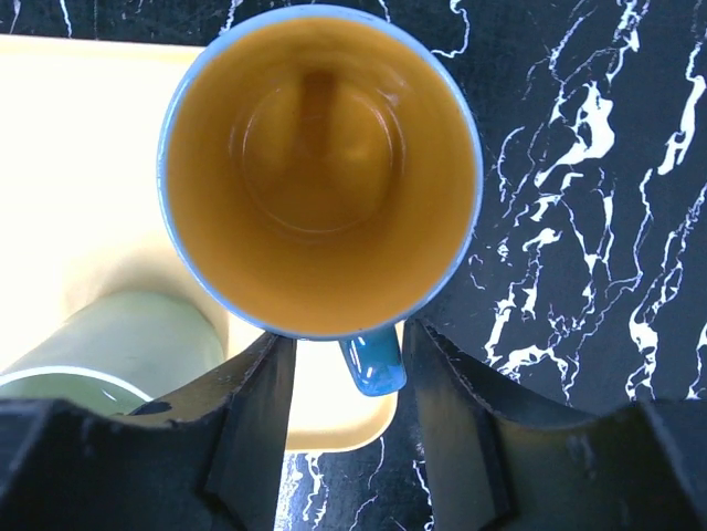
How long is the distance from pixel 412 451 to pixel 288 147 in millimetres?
211

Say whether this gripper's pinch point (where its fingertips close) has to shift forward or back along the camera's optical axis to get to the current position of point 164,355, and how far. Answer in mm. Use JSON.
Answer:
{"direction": "forward", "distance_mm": 34}

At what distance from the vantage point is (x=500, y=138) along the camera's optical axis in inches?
9.00

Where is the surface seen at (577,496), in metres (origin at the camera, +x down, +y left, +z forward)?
(0.024, -0.023, 0.045)

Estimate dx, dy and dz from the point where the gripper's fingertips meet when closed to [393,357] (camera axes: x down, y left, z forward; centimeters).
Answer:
(1.2, -1.5, 0.7)

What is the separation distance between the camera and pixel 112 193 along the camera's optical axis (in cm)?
21.4

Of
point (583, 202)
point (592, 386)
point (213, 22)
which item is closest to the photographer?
point (213, 22)

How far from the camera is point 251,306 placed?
123 mm

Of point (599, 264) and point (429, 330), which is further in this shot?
point (599, 264)

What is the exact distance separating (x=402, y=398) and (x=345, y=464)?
62 millimetres

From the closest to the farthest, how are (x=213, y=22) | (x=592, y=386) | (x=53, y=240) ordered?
(x=213, y=22) < (x=53, y=240) < (x=592, y=386)

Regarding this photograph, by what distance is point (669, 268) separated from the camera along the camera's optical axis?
0.27 meters

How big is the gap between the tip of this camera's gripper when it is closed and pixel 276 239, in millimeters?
66

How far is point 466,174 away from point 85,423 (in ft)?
0.32

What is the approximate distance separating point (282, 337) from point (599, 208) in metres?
0.21

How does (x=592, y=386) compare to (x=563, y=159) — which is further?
(x=592, y=386)

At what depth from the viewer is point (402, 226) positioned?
0.552 feet

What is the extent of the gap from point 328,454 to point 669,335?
0.24 m

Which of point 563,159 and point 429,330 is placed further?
point 563,159

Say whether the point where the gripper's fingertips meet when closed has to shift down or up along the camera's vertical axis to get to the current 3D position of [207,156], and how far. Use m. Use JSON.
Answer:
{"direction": "up", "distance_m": 0.055}

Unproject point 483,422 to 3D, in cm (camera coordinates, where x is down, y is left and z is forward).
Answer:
(2.3, -1.9, 6.6)

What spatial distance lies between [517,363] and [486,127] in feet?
0.48

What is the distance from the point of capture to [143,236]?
22.3 cm

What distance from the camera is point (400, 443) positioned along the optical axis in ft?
0.94

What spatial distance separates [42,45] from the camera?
0.19m

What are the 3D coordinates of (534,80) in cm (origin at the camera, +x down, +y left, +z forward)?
(-9.8, -9.1, 22.1)

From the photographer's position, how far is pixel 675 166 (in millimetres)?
244
